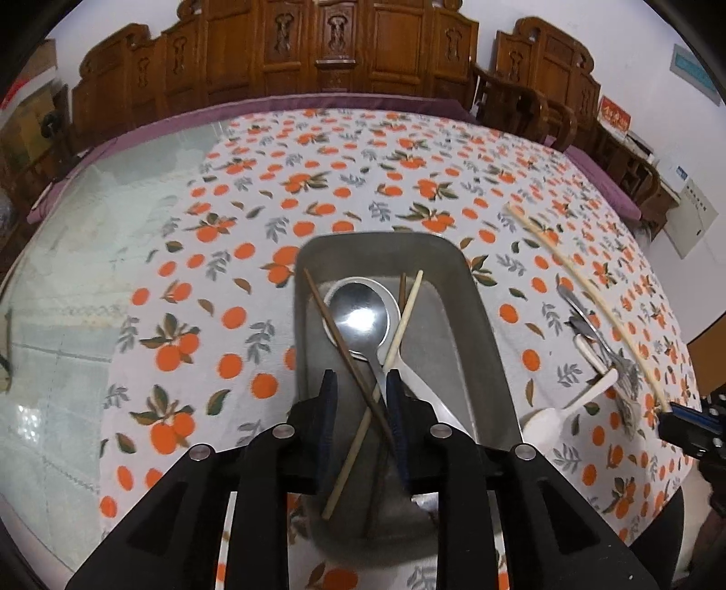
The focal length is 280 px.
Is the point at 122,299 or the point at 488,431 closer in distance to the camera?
the point at 488,431

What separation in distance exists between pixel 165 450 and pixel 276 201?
0.275 metres

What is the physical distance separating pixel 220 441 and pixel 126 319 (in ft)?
0.518

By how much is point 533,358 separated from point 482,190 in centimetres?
25.1

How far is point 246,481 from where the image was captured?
2.18 inches

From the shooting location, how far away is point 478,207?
1.053ft

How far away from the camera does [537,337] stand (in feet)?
0.744

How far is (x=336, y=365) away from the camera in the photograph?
0.198 metres

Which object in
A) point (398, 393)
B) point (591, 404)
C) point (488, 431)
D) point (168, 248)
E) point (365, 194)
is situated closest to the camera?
point (398, 393)

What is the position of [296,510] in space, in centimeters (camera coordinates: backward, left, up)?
(-14.4, 4.3, -13.1)

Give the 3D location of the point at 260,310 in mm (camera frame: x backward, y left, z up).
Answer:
(-220, 85, -1)

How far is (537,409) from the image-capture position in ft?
0.627

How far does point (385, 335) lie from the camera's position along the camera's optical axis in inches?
7.72

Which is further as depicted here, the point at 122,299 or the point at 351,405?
the point at 122,299

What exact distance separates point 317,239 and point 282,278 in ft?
0.210

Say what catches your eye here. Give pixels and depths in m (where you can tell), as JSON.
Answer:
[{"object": "dark chopstick", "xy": [344, 349], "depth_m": 0.186}, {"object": "pale chopstick", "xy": [386, 368]}, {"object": "metal spoon", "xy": [360, 317], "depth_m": 0.196}, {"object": "metal tray", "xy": [480, 327], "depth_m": 0.177}]

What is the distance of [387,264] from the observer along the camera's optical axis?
8.76 inches

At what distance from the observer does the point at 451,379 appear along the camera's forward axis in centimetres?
20.0
